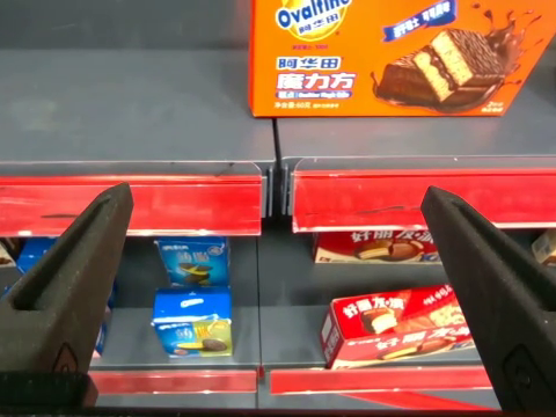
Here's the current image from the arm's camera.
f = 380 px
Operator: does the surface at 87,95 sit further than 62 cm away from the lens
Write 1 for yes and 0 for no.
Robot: 0
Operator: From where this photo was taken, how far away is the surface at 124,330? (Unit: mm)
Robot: about 556 mm
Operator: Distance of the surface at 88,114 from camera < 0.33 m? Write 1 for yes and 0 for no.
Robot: 1
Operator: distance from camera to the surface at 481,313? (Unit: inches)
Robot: about 3.8 in
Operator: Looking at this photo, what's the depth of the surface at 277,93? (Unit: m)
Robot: about 0.240 m
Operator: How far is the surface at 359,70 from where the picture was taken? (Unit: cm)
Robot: about 23.1 cm
